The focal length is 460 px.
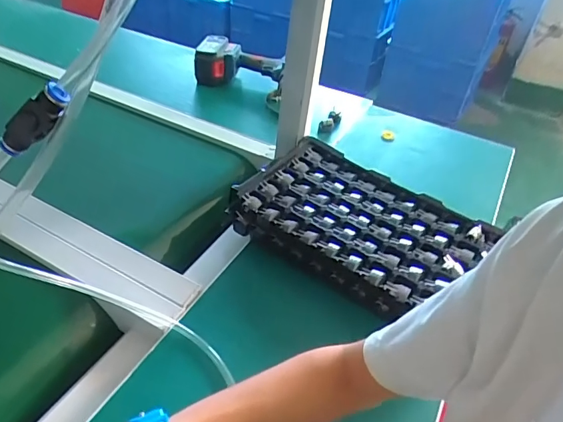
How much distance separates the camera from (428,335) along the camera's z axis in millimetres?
331

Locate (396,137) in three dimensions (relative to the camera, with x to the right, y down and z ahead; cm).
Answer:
(22.4, -14.4, 90.5)

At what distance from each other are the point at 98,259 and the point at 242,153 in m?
0.35

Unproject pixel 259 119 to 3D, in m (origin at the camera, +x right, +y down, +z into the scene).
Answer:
(-0.047, -0.191, 0.945)

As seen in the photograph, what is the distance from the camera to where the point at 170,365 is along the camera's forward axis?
49.4 centimetres

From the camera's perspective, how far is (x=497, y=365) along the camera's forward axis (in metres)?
0.29

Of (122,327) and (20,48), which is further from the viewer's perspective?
(20,48)

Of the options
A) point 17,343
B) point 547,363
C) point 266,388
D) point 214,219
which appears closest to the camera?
point 547,363

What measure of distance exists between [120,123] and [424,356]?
0.81 meters

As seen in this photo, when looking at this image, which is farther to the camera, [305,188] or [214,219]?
[214,219]

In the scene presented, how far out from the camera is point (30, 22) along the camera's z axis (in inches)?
50.49

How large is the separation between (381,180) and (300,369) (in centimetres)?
38.3

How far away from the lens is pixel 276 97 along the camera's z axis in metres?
1.01

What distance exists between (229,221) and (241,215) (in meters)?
0.03

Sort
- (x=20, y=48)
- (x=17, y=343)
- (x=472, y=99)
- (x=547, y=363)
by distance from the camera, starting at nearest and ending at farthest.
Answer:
1. (x=547, y=363)
2. (x=17, y=343)
3. (x=20, y=48)
4. (x=472, y=99)

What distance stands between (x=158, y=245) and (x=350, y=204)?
0.41 meters

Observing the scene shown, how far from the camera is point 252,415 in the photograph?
14.66 inches

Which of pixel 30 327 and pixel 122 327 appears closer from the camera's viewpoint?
pixel 122 327

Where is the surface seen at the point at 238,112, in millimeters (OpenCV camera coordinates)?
(-90, -208, 950)

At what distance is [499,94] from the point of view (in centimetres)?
264.4

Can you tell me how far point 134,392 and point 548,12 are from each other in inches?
99.16

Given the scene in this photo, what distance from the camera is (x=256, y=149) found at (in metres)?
0.83

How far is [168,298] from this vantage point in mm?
558
